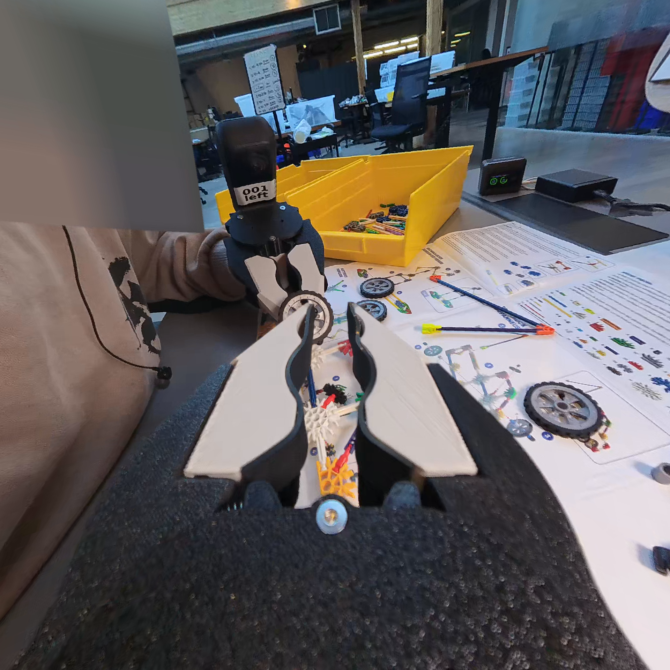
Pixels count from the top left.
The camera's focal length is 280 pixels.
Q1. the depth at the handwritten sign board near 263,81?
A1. It's roughly 185.5 centimeters from the lens.

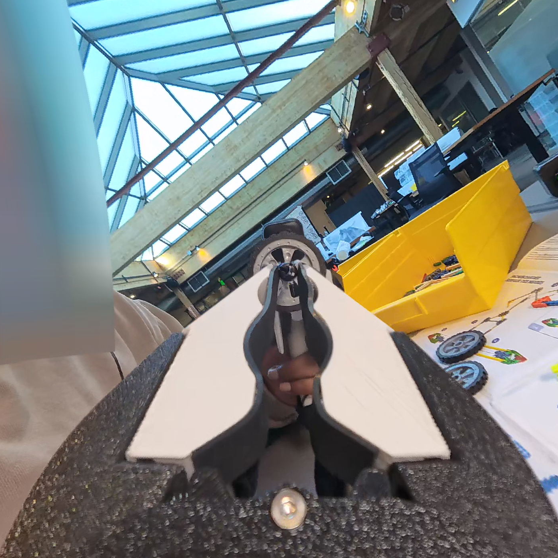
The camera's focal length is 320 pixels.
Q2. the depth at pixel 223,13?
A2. It's roughly 519.0 centimeters from the lens.

